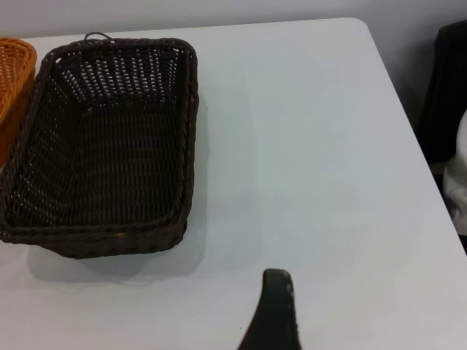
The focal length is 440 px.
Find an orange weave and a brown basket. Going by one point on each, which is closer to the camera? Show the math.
Orange weave: pixel (18, 56), depth: about 64.7 cm
Brown basket: pixel (96, 182), depth: about 57.0 cm
Compare the depths: 57.0 < 64.7
Closer: brown basket
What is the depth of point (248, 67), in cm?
68.8
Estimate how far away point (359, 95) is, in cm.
65.1
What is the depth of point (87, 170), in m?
0.581
